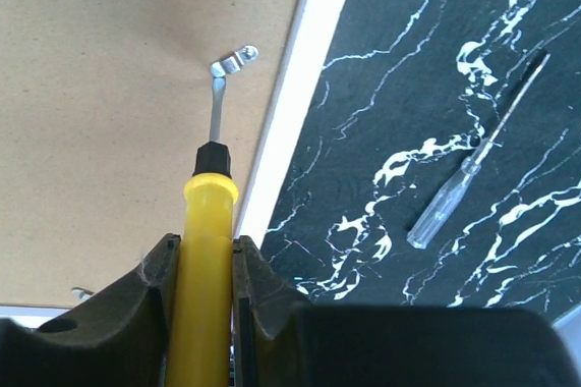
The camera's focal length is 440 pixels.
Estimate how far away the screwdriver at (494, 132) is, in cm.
25.2
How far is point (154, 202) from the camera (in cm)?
25.3
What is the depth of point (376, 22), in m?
0.20
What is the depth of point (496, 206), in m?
0.29
